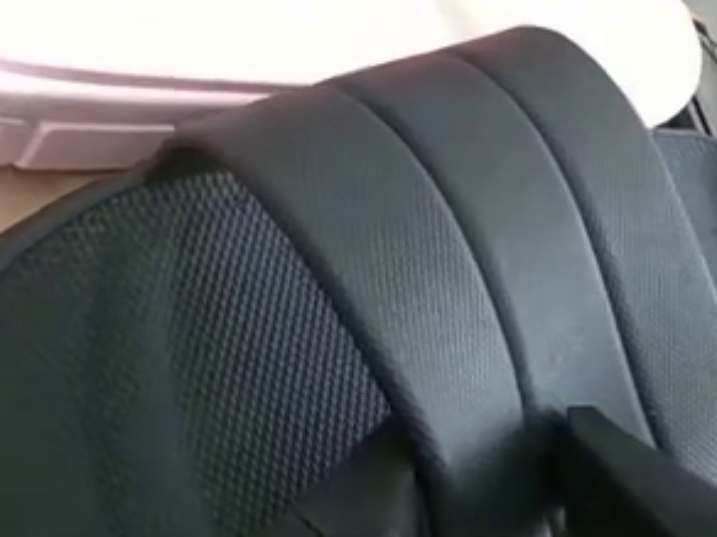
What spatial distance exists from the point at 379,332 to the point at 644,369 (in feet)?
0.14

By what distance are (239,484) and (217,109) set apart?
2.60 inches

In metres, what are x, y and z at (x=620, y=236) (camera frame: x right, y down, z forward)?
(0.038, -0.005, 0.113)

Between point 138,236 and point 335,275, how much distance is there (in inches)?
1.23

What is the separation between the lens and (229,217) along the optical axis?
0.11m

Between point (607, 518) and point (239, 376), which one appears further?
point (239, 376)

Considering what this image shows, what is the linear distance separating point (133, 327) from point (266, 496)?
28mm

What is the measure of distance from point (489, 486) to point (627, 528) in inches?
0.88

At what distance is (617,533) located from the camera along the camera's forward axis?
3.13 inches

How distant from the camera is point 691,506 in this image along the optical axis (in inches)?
2.83

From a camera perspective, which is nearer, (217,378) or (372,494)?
(372,494)

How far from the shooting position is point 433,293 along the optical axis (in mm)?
100

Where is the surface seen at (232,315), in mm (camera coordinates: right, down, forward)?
(-17, 6, 109)

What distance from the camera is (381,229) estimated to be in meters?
0.10

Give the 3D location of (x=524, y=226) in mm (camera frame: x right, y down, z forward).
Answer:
(23, -6, 107)

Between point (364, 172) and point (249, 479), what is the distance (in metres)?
0.04

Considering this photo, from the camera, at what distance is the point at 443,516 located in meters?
0.09

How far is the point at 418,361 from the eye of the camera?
9.6 cm

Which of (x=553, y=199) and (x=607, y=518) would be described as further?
(x=553, y=199)

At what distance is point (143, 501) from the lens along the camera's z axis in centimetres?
10.2

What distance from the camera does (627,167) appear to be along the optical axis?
0.385 ft
